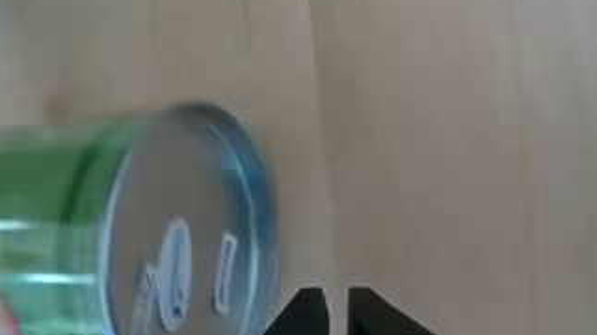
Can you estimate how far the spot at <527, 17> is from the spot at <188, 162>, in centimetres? Around 8.1 centimetres.
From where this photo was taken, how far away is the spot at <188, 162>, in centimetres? Around 12.7 centimetres.
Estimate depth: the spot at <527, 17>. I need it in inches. Around 5.4 inches.
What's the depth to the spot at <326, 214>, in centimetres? Around 15.7 centimetres.
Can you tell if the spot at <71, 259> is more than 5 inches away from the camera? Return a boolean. False
